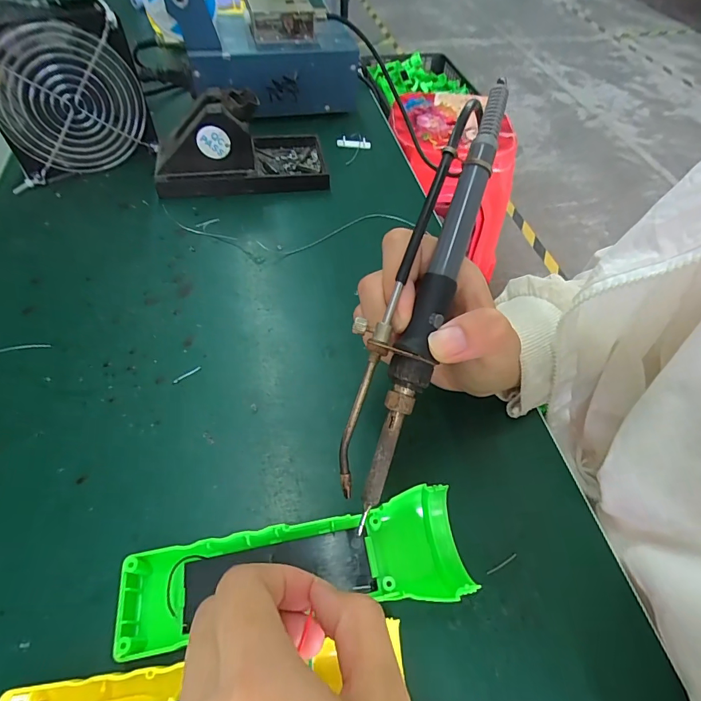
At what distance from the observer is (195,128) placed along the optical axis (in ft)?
1.137

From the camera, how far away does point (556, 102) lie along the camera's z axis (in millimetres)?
2290

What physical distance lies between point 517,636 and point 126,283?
0.342 metres

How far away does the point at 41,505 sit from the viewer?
223 millimetres

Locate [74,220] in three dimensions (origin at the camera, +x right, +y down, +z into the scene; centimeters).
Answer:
(-23.8, -11.2, 35.6)

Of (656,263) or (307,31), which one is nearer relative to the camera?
(656,263)

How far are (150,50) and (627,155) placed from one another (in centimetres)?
215.0

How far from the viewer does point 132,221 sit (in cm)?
36.0

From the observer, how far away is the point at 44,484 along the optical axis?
0.230 m

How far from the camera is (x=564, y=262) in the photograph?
1.526 metres

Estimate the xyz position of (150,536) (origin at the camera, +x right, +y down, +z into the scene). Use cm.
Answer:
(-10.6, 9.9, 21.9)

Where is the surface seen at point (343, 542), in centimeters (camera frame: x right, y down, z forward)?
(-0.4, 9.9, 21.4)

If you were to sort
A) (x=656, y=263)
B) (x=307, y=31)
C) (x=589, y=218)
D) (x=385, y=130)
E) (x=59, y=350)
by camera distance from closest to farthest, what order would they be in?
(x=656, y=263)
(x=59, y=350)
(x=307, y=31)
(x=385, y=130)
(x=589, y=218)

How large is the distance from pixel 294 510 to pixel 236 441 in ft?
0.183

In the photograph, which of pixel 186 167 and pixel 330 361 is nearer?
pixel 330 361

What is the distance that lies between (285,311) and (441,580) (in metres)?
0.205

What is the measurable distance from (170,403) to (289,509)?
103mm

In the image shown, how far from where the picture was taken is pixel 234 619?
127 mm

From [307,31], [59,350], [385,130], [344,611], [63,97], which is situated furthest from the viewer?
[385,130]

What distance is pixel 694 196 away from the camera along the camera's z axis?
0.595 ft

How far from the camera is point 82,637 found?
19.0 cm

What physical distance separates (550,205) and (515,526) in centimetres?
169.8

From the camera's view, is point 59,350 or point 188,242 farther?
point 188,242
